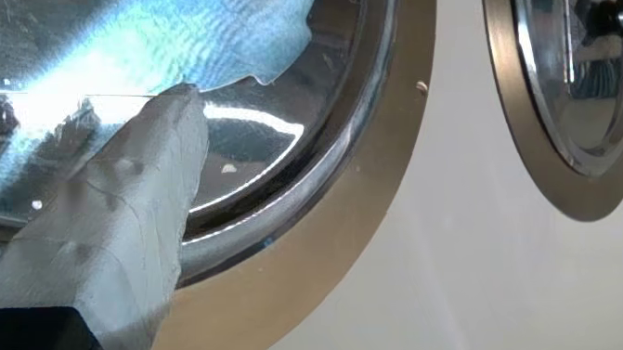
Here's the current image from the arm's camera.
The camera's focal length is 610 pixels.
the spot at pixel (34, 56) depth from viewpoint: 159 millimetres.
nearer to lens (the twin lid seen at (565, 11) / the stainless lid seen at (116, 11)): The stainless lid.
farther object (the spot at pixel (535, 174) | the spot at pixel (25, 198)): The spot at pixel (535, 174).
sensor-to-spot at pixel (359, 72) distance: 238 millimetres.
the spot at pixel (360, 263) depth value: 245 millimetres.
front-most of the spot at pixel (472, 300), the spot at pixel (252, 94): The spot at pixel (252, 94).
